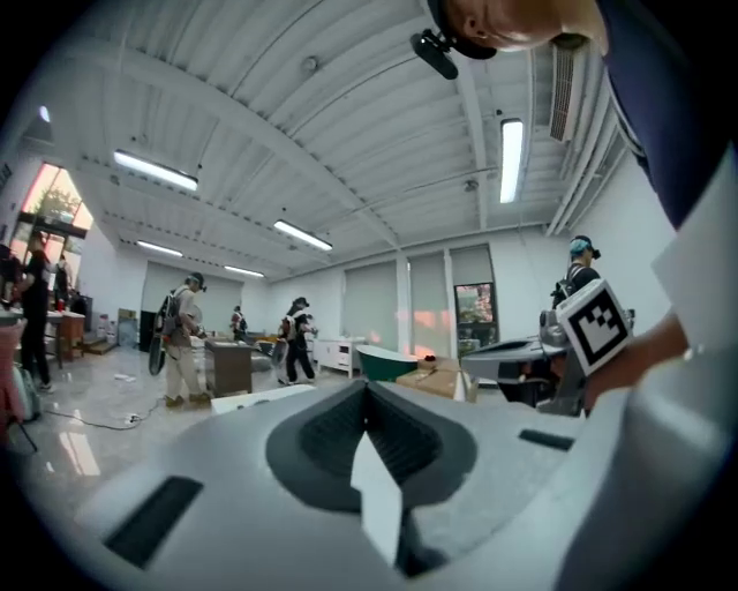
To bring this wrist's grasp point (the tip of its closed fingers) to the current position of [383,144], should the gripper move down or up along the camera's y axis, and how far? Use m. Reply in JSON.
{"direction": "up", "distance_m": 1.639}

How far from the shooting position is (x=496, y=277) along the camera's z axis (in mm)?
2631

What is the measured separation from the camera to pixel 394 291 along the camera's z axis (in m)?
3.735

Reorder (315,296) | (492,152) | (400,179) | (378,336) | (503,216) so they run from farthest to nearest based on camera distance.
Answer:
(315,296) → (378,336) → (503,216) → (400,179) → (492,152)

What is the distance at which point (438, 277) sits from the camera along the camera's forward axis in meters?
3.307

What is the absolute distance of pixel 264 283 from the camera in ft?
17.355

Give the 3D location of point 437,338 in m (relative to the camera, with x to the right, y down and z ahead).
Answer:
(1.352, 0.870, 3.140)

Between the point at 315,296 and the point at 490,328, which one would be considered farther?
the point at 315,296

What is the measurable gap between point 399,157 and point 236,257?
4.623 metres

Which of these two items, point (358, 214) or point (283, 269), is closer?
point (358, 214)

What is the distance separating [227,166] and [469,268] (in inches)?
162.14

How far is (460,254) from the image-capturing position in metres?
3.118

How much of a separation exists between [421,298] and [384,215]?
5.793 feet

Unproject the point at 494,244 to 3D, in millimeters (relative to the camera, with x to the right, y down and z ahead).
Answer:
(2317, -900, 2701)

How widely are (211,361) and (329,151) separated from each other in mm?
2929

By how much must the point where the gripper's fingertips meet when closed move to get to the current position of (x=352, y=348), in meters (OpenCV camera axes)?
(-0.309, 1.063, 3.340)

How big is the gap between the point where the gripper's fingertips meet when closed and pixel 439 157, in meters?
2.356

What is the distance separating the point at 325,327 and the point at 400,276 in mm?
2370

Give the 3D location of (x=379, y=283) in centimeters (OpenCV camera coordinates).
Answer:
(29.7, -23.2, 397.3)

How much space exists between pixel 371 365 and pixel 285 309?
3.810 m

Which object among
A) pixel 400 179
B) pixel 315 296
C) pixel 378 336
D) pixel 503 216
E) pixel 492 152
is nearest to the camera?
pixel 492 152

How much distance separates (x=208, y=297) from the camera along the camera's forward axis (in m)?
4.079

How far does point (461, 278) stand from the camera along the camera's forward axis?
3.056 metres

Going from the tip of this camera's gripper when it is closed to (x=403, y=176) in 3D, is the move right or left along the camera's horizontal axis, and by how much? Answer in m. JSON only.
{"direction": "right", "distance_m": 0.452}

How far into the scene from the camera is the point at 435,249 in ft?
10.899

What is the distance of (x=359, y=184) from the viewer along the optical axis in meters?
2.120
